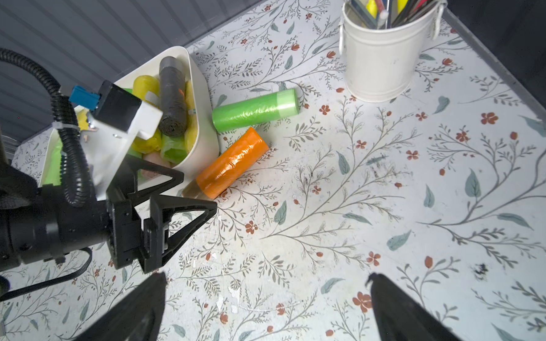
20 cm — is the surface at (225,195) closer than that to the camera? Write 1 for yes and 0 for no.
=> 0
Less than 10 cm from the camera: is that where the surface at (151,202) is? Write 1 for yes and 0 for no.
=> 0
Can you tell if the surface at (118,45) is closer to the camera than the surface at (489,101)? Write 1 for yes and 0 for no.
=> 0
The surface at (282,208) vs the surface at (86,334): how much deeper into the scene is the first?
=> 24.2 cm farther.
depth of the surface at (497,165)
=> Estimated at 24.1 cm.
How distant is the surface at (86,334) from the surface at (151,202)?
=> Somewhere around 13.1 cm.
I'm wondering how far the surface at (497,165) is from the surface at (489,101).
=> Approximately 8.1 cm.
